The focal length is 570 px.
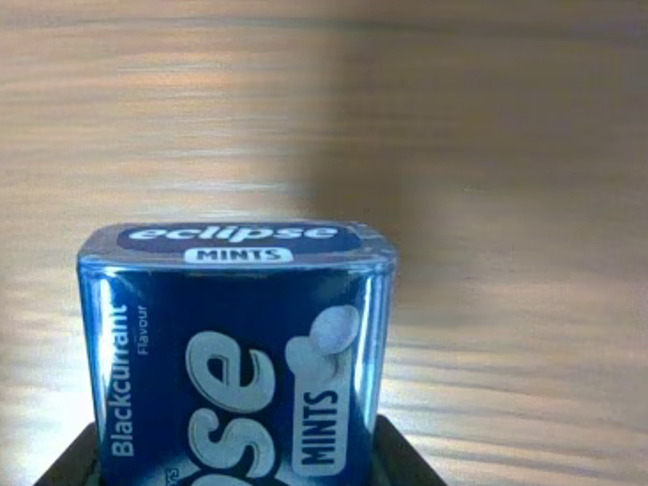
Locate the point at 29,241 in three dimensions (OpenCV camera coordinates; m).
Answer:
(-0.092, -0.001, 0.167)

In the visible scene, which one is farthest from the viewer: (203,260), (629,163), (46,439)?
(46,439)

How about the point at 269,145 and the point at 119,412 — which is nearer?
the point at 119,412

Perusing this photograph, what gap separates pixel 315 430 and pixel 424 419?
0.103 metres

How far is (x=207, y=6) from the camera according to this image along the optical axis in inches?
6.07

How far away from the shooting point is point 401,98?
154 millimetres

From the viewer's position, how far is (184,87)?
0.516ft

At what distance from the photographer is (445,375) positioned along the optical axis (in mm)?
162

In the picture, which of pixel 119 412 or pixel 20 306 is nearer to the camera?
pixel 119 412

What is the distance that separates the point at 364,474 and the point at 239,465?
16 mm

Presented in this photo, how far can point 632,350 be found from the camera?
0.158 m

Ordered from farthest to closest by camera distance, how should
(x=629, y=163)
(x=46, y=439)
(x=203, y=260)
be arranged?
1. (x=46, y=439)
2. (x=629, y=163)
3. (x=203, y=260)

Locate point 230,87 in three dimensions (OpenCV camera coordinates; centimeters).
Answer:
(-2.6, -4.3, 15.6)

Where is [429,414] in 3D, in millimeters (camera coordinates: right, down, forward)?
(28, 47, 164)

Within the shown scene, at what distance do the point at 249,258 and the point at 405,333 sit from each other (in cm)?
10.2

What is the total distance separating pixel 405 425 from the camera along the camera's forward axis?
165 millimetres

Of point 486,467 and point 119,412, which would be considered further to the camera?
point 486,467

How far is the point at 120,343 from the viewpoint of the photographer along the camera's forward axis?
0.065 m

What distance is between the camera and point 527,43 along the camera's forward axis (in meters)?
0.150

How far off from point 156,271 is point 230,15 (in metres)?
0.112

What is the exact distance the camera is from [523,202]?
15.5cm

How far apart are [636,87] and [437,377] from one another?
0.086 metres

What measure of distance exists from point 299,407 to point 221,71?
11.3cm
